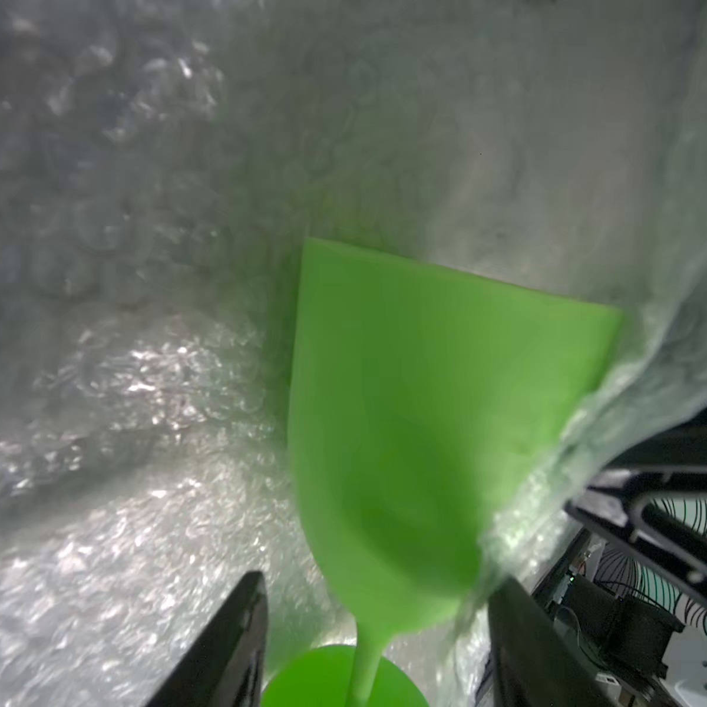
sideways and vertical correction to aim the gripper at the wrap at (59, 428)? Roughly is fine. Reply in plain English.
Move 0.07 m to the left and 0.04 m up.
